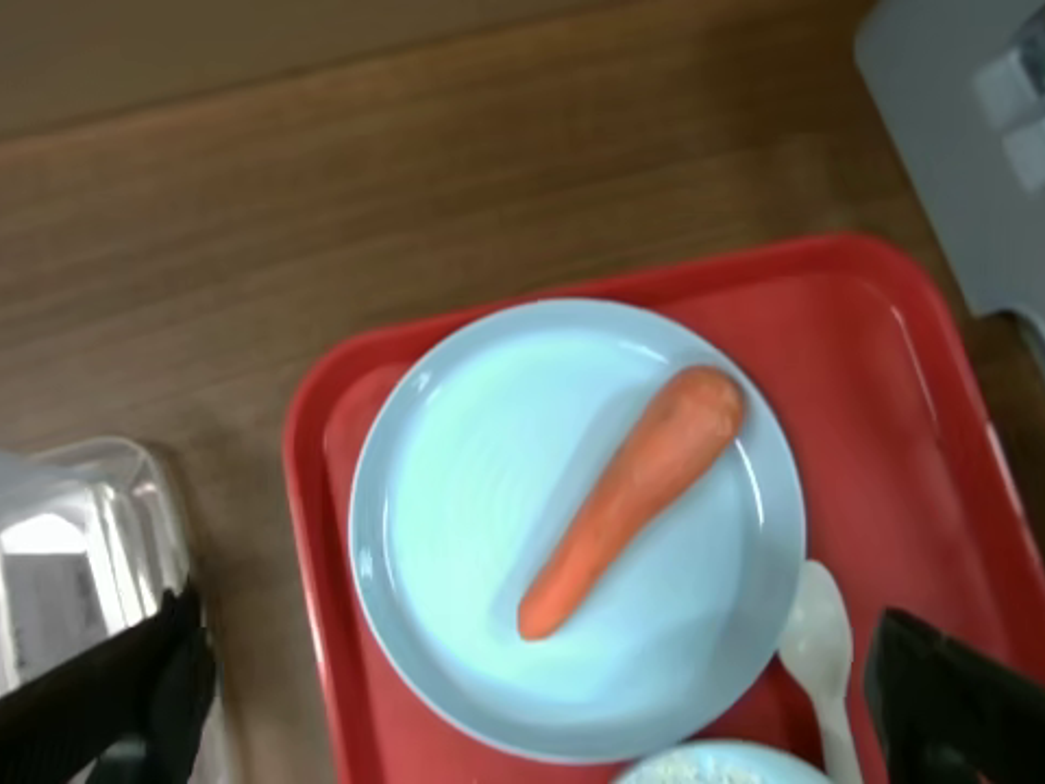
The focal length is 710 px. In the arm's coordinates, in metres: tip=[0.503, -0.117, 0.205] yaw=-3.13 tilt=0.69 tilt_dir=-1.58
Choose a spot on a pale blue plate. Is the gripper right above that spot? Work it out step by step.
Pale blue plate: pixel (462, 471)
Going straight down, the gripper lands at: (527, 589)
Error right in the picture: about -0.028 m
Error up in the picture: about 0.049 m
Picture right, in the arm's axes = (cos(yaw), sin(yaw)) = (cos(-3.13), sin(-3.13)) = (-1.000, -0.012)
Picture up, in the arm's axes = (-sin(yaw), cos(yaw)) = (0.012, -1.000)
Move = error right * picture right + error up * picture up = -0.028 * (-1.000, -0.012) + 0.049 * (0.012, -1.000) = (0.029, -0.049) m
Goal = tip + move = (0.503, -0.117) + (0.029, -0.049) = (0.532, -0.166) m
Distance to move = sqrt(0.029^2 + (-0.049)^2) = 0.057 m
Lined up (within 0.02 m)? 0.057 >= 0.02, so no
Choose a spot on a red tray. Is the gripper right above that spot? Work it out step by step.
Red tray: pixel (887, 347)
Going straight down, the gripper lands at: (527, 589)
Error right in the picture: about 0.165 m
Error up in the picture: about 0.108 m
Picture right, in the arm's axes = (cos(yaw), sin(yaw)) = (cos(-3.13), sin(-3.13)) = (-1.000, -0.012)
Picture up, in the arm's axes = (-sin(yaw), cos(yaw)) = (0.012, -1.000)
Move = error right * picture right + error up * picture up = 0.165 * (-1.000, -0.012) + 0.108 * (0.012, -1.000) = (-0.164, -0.110) m
Goal = tip + move = (0.503, -0.117) + (-0.164, -0.110) = (0.339, -0.227) m
Distance to move = sqrt((-0.164)^2 + (-0.110)^2) = 0.197 m
Lined up (within 0.02 m)? 0.197 >= 0.02, so no
